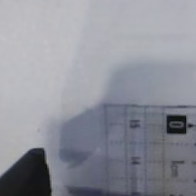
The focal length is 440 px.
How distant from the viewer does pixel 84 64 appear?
127 millimetres

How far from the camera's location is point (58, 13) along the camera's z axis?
12.4cm

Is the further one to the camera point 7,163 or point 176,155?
point 7,163

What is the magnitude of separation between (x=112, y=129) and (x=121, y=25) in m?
0.029

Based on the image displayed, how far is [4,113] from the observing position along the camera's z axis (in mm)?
136

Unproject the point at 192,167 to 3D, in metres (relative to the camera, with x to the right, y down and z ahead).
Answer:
(0.024, 0.018, 0.113)

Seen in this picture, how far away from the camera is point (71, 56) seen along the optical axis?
0.127 metres

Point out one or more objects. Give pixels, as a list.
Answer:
- clear ruler (164, 174)

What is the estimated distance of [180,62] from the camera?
0.121 m

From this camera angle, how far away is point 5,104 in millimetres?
135

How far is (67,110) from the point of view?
132 mm

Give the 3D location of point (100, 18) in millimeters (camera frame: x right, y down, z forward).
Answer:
(1, -22, 122)

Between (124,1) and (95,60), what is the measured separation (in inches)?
0.73

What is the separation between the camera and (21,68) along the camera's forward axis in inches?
5.17

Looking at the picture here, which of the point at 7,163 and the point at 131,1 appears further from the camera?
the point at 7,163

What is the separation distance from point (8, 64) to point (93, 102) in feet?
0.088

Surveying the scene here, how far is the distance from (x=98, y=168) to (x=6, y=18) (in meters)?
0.051
